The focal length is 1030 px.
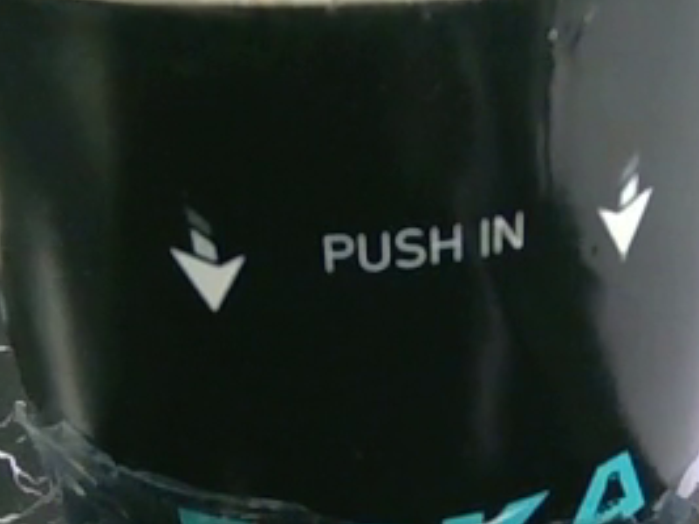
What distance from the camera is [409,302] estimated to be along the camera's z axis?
62mm

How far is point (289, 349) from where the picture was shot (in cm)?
6.4

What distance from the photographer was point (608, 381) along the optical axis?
70 mm

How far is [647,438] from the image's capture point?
77 mm

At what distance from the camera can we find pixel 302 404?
0.066m

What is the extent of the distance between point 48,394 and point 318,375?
0.026m

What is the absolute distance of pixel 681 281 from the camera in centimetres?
7.1

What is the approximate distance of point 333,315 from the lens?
6.2 centimetres

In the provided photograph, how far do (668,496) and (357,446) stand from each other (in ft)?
0.112

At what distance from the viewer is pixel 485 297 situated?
6.3 centimetres

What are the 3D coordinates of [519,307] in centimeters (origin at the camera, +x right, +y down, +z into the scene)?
(1.1, 0.3, 6.4)

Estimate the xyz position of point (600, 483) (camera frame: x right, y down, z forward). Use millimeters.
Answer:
(19, 17, 75)

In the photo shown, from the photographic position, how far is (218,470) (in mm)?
71

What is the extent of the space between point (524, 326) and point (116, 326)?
0.027 metres

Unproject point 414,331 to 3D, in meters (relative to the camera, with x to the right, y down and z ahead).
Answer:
(0.004, 0.004, 0.063)

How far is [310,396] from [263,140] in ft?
0.058
